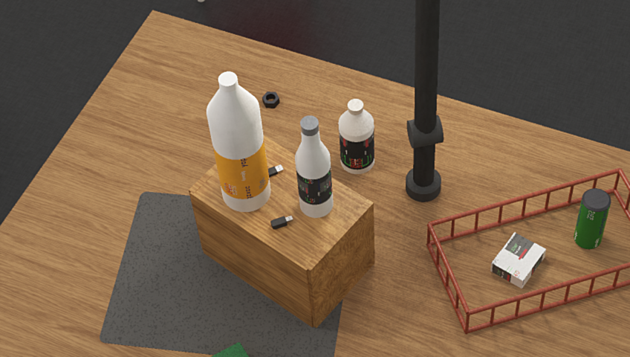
Answer this for the image: the plug at (281,222) closer to the camera than the spot at pixel (157,66)? Yes.
The nut at (270,103) or the spot at pixel (346,260), farther from camera? The nut at (270,103).
If I'm looking through this camera, how far away is the box at (518,260) in feet? 7.5 feet.
From the camera's point of view, is the spot at pixel (296,287) or the spot at pixel (605,85) farther away? The spot at pixel (605,85).
Using depth, how far is the box at (518,260) from the plug at (281,222) in feet? 1.5 feet.
I'd like the distance from the camera to the bottle at (356,138). I need it in feet. 7.7 feet.
